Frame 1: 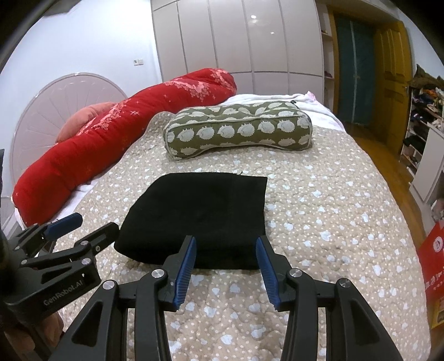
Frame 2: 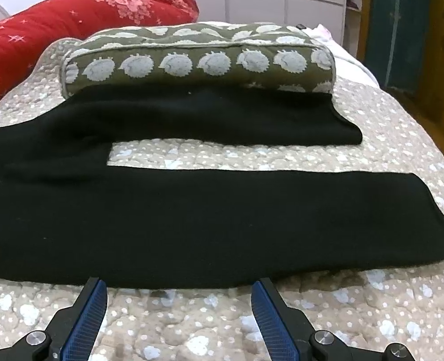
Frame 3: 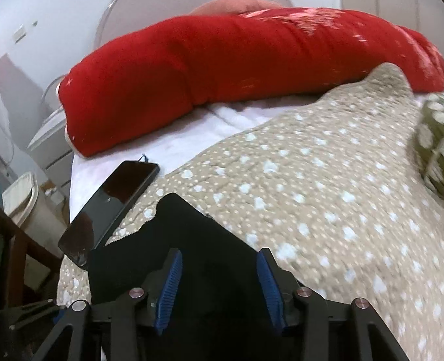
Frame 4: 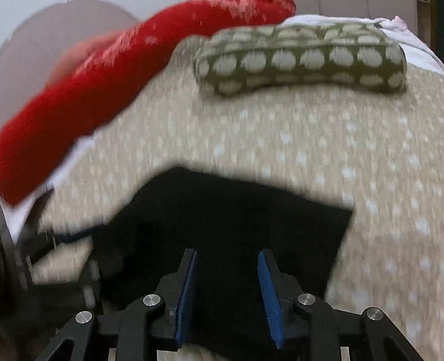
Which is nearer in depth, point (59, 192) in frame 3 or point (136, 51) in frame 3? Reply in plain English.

In the depth comparison of point (59, 192) in frame 3 and point (136, 51) in frame 3, the closer one is point (136, 51) in frame 3.

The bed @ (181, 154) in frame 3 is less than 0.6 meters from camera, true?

yes

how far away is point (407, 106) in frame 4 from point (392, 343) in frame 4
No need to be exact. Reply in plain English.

The straight-line distance between point (392, 343) in frame 4 and point (407, 106) in frame 4 is 0.39 meters.

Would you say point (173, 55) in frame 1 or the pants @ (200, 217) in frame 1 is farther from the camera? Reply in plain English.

Of point (173, 55) in frame 1 and the pants @ (200, 217) in frame 1, the one sitting further away is point (173, 55) in frame 1.

